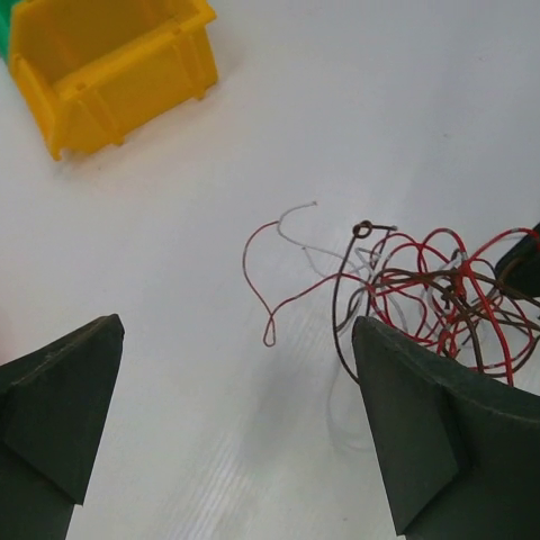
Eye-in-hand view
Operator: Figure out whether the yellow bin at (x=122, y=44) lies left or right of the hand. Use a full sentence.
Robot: Relative to the end effector, the yellow bin falls on the left.
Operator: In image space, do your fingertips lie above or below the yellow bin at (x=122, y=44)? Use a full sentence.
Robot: The fingertips appear below the yellow bin at (x=122, y=44) in the photo.
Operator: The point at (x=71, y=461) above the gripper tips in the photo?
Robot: No.
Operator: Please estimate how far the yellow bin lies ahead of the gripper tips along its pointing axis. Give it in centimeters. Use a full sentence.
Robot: Projected onto the approach axis, the distance from the fingertips to the yellow bin comes to 38.6 centimetres.
